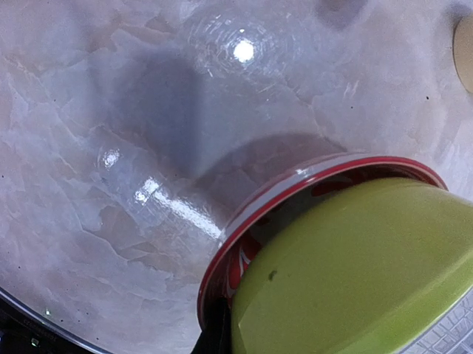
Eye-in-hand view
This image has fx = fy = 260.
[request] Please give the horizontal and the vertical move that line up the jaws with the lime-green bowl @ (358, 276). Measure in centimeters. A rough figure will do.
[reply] 3cm to the right and 4cm up
